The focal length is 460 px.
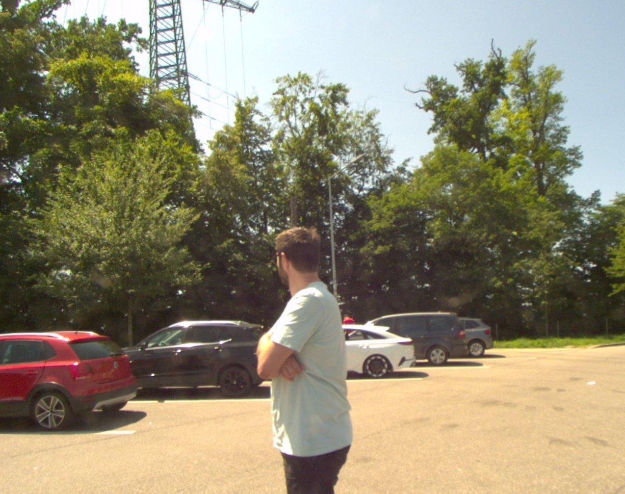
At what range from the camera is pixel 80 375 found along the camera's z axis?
6906mm

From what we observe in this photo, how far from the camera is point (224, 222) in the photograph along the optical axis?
1002 inches

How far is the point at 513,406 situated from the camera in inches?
310

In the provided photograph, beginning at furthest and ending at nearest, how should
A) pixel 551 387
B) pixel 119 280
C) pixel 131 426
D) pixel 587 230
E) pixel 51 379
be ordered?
1. pixel 587 230
2. pixel 119 280
3. pixel 551 387
4. pixel 131 426
5. pixel 51 379

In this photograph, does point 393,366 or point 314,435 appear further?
point 393,366

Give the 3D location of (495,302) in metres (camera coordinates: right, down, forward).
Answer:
(12.63, 3.81, 30.93)

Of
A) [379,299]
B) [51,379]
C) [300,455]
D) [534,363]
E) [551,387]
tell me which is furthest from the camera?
[379,299]

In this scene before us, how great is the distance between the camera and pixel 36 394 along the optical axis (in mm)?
6722

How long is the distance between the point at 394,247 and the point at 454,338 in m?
12.8

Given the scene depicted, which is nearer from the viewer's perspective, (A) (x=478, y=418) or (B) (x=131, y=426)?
(A) (x=478, y=418)

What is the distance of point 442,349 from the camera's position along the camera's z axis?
14.3 m

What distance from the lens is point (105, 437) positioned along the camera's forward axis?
6.82 meters

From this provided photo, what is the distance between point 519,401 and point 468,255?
72.3 feet

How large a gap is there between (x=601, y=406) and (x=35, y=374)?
925cm

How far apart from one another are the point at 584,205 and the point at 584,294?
10.1m

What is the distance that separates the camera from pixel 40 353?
23.2 feet

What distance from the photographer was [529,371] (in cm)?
1277

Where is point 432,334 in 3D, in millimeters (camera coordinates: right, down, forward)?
(3823, 2728, 14119)

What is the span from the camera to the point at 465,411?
765 cm

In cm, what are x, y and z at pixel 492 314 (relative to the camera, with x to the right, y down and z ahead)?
(1172, 436, 2893)

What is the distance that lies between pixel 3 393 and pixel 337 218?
993 inches

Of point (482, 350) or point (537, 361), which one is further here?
point (482, 350)

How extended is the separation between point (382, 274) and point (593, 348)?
11.8 metres
